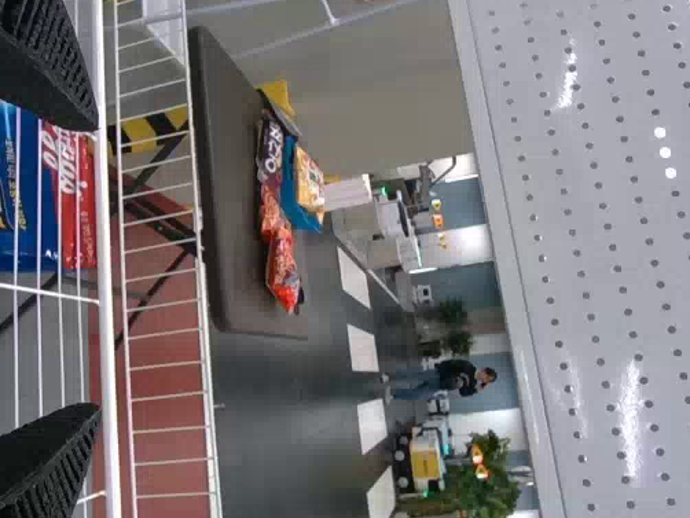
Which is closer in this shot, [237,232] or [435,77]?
[237,232]

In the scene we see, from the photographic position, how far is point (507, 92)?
1.437 ft

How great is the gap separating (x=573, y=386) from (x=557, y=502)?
0.261ft

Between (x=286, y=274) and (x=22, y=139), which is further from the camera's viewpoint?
(x=286, y=274)

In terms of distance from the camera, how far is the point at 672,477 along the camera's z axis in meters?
0.366

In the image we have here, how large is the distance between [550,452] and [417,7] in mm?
1687

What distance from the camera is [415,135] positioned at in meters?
2.235

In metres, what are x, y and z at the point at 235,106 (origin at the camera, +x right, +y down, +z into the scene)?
(-0.301, -0.421, 1.481)

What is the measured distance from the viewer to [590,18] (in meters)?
0.435

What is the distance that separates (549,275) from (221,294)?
911 millimetres

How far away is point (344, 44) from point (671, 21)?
152.6 cm

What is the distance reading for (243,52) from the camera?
1.880 meters

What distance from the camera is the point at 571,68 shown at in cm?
43.2

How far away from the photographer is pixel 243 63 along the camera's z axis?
6.238ft

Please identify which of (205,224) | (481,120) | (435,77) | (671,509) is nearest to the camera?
(671,509)

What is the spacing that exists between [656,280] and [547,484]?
162mm

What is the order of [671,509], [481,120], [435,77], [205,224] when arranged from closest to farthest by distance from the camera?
1. [671,509]
2. [481,120]
3. [205,224]
4. [435,77]

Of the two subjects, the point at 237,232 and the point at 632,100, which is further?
the point at 237,232

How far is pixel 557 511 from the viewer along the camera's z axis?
374 mm

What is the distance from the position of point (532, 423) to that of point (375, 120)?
178.3cm

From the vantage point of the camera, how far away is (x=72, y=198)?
487 mm

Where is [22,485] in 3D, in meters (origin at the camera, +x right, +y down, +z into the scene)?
(-0.069, 0.049, 0.111)

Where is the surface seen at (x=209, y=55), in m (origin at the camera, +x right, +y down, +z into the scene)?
(-0.345, -0.519, 1.363)
